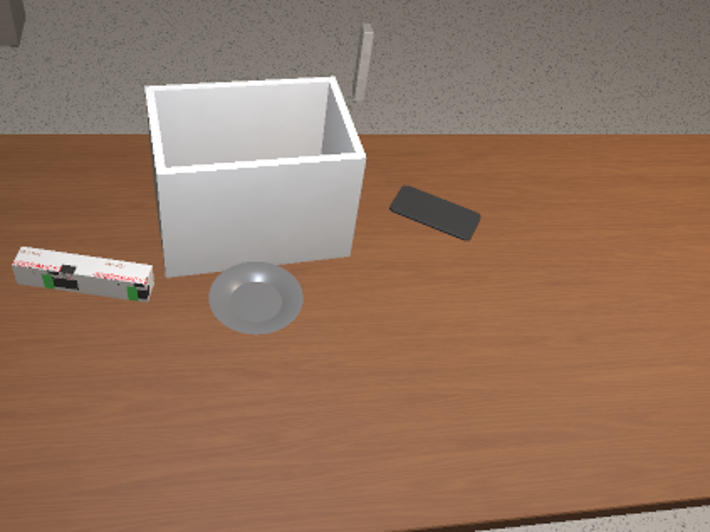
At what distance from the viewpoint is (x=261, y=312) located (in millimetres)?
1237

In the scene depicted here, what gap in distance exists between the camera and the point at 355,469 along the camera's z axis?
3.569 ft

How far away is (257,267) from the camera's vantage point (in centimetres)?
128.3

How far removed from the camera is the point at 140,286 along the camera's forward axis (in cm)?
120.1

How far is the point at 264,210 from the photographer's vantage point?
120.6 cm

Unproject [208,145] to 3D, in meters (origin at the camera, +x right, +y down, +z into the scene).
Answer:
(-0.242, -0.201, 1.326)

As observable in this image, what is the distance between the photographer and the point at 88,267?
120.4cm

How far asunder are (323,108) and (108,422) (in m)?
0.60

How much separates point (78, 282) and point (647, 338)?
0.90 m

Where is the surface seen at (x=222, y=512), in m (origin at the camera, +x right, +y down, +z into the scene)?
(-0.168, 0.312, 1.028)

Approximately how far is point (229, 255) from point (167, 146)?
0.21 meters

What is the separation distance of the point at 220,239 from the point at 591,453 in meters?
0.63

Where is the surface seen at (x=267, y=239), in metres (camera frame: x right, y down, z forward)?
(-0.137, -0.043, 1.256)

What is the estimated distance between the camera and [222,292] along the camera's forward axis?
1245mm

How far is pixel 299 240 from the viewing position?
1.28 meters

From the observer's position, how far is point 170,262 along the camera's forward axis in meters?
1.24
